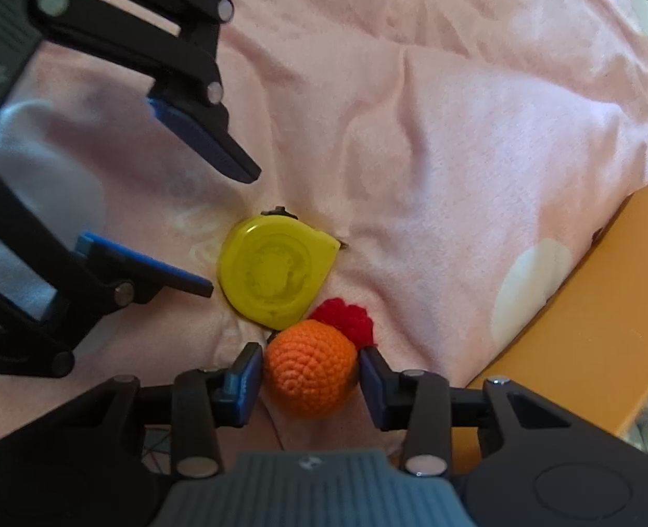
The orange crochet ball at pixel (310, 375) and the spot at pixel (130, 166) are 11 centimetres apart.
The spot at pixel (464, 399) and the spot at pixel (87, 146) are 16 centimetres apart.
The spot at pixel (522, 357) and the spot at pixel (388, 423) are 9 centimetres apart.
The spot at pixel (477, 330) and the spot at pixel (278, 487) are 15 centimetres apart.
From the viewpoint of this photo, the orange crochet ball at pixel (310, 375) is 13 centimetres away.
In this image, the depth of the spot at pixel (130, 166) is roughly 15 centimetres.
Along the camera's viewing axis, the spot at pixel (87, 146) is 13 centimetres out.
